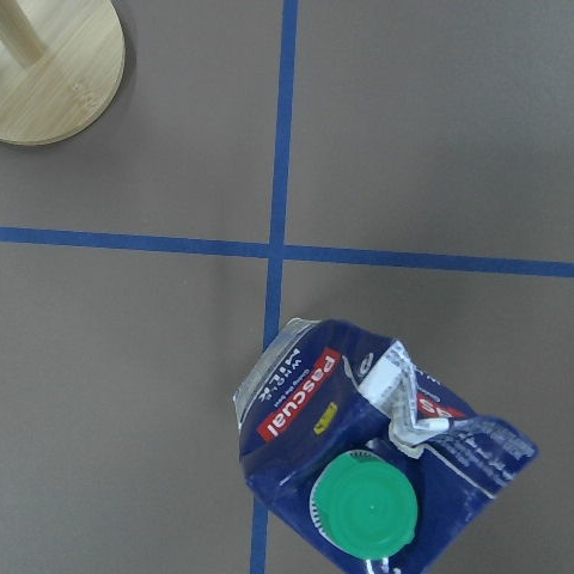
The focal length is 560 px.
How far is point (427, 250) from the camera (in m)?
0.369
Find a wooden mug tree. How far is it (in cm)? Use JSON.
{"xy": [31, 68], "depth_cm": 36.5}
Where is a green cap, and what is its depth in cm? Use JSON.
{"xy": [364, 507], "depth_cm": 17.2}
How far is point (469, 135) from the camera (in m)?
0.372
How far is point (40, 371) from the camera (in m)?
0.370
